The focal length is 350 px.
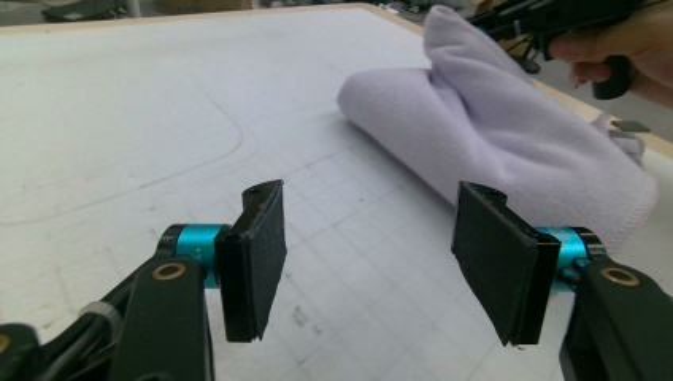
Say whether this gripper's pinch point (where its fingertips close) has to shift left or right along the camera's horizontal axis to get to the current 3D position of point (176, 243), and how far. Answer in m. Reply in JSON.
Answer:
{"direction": "left", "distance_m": 0.045}

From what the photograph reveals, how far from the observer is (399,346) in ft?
0.48

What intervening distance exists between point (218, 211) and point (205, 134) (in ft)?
0.24

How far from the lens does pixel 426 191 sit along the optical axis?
0.748 ft

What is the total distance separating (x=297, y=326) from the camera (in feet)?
0.48

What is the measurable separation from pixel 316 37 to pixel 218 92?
0.584 ft

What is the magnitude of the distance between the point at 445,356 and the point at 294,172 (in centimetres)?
13.2

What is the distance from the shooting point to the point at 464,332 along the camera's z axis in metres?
0.16

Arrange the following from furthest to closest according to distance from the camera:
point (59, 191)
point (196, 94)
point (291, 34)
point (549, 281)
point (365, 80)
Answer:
point (291, 34)
point (196, 94)
point (365, 80)
point (59, 191)
point (549, 281)

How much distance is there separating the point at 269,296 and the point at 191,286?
25 millimetres

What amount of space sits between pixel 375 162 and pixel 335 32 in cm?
25.6

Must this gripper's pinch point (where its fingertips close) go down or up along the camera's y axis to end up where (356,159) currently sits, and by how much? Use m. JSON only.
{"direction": "up", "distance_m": 0.029}

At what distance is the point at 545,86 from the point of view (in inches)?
18.03

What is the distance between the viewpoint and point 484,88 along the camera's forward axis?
228 millimetres

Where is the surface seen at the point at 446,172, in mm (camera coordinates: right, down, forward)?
(68, -11, 213)

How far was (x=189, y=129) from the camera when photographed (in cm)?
23.3

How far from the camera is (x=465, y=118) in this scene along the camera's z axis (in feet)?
0.75

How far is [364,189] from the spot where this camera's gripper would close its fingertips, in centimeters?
10.5

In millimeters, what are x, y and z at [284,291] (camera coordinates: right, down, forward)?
(-24, 46, 157)

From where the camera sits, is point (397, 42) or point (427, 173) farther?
point (397, 42)

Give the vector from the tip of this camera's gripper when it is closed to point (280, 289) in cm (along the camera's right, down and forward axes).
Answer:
(-3.5, 3.8, 4.4)

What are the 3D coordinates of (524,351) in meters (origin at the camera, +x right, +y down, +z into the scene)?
(0.085, 0.073, 0.156)

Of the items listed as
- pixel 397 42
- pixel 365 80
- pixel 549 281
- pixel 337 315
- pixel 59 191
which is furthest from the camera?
pixel 397 42

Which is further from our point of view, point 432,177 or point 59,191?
point 432,177

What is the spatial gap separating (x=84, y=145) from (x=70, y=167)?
0.02m

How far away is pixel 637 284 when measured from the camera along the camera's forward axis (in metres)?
0.06

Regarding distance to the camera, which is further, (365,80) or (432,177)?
(365,80)
